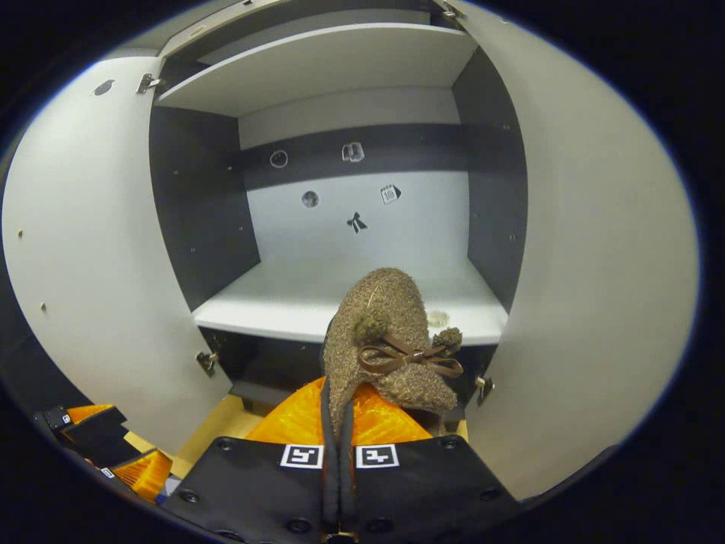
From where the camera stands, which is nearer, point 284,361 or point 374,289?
point 374,289

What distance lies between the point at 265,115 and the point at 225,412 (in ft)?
2.598

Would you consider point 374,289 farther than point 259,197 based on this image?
No

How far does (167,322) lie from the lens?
10.59 inches

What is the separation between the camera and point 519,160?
196mm

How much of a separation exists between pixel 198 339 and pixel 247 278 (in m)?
0.194

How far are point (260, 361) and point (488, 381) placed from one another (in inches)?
17.26

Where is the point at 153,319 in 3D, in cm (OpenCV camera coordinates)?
(-29.4, 7.7, 24.3)

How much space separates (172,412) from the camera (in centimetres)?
22.6

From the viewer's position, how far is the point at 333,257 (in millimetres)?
556

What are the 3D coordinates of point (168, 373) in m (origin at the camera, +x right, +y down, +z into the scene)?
(-0.288, 0.175, 0.247)

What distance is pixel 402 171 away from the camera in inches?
17.64

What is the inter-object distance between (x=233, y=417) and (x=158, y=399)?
0.250m

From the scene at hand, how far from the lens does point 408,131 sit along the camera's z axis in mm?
407

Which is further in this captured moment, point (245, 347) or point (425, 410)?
point (245, 347)

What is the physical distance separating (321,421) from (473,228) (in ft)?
1.499

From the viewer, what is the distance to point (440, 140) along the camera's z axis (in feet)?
1.328

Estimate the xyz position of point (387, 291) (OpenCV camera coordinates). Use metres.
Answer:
(0.016, 0.014, 0.155)

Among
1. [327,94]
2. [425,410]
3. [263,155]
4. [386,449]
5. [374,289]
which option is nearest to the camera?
[386,449]

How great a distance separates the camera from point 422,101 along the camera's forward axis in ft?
1.210

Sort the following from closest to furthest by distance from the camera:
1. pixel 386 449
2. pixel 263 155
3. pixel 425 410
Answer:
pixel 386 449 → pixel 425 410 → pixel 263 155

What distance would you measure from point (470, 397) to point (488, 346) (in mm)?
111

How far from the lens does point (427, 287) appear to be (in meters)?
0.392
